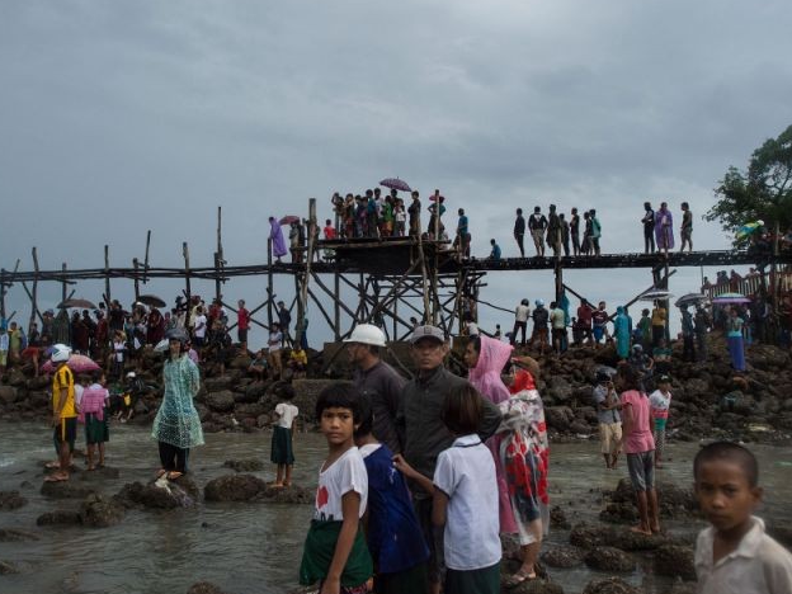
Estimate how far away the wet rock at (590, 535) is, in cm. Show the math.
Edges: (568, 537), (605, 537)
True span: about 32.2 cm
Span in the image = 605 - 568 = 37 px
Focal length: about 730 px
Depth = focal length * true span / span in the image = 730 * 32.2 / 37 = 635.3 cm
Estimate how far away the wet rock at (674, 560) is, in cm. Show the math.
Edges: (653, 562), (693, 562)
True span: about 30.6 cm
Span in the image = 693 - 653 = 40 px
Depth = focal length * true span / span in the image = 730 * 30.6 / 40 = 558.5 cm
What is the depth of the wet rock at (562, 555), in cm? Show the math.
Edges: (542, 556), (582, 559)
True span: about 32.6 cm
Span in the image = sqrt((582 - 542)^2 + (559 - 556)^2) = 40 px
Depth = focal length * true span / span in the image = 730 * 32.6 / 40 = 595.0 cm
